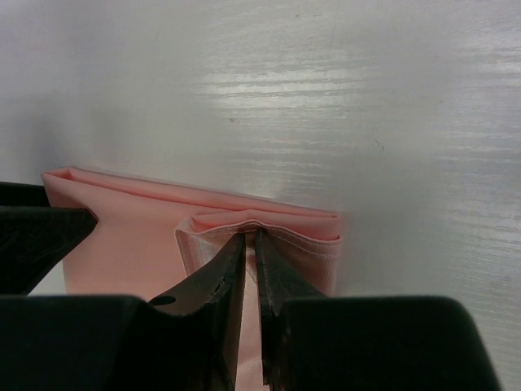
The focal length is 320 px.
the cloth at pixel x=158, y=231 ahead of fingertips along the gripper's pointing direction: 1.5 centimeters.
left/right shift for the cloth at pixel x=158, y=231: 5.0 centimeters left.
